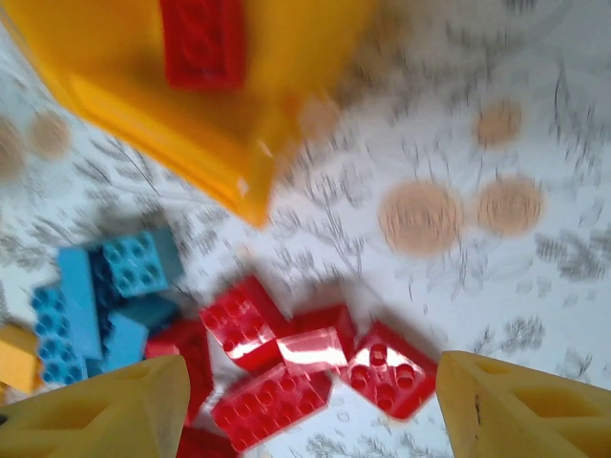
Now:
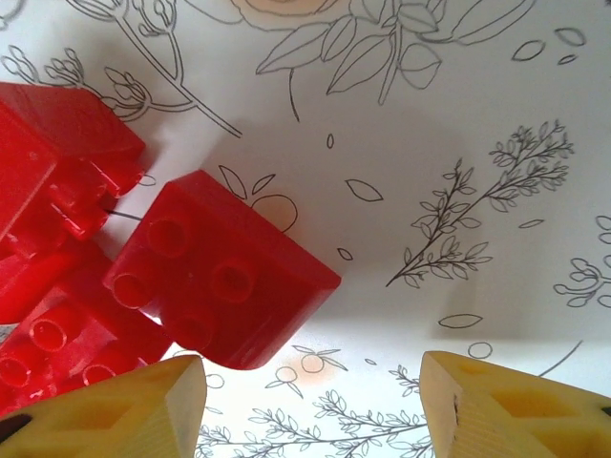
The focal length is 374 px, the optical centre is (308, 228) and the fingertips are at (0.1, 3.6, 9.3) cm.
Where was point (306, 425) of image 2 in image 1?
[391, 451]
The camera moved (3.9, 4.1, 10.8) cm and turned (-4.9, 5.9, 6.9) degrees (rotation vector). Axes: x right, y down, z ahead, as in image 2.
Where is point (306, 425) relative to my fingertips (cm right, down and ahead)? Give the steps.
In image 1: (391, 451)
Lens distortion: small
Corrected for the turn = (391, 451) rotated by (4.9, -5.9, -6.9) degrees = (371, 397)
Parallax in x = 371 - 306 = 65 px
Pixels from centre = 371 - 308 = 63 px
Depth = (focal length · move right - pixels from centre · move ahead) / parallax = (374 · 3.9 - 63 · 10.8) / 65 = (1458.6 - 680.4) / 65 = 778.2 / 65 = 12.0 cm
Right of the camera = (x - centre x) · depth / focal length = (306 - 308) · 12.0 / 374 = -0.1 cm
Down from the camera = (y - centre y) · depth / focal length = (425 - 228) · 12.0 / 374 = 6.3 cm
Offset = (right, down, depth) - fingertips = (-0.1, 6.3, 12.0) - (0.1, 3.6, 9.3) = (-0.2, 2.7, 2.7) cm
Between the fingers? no
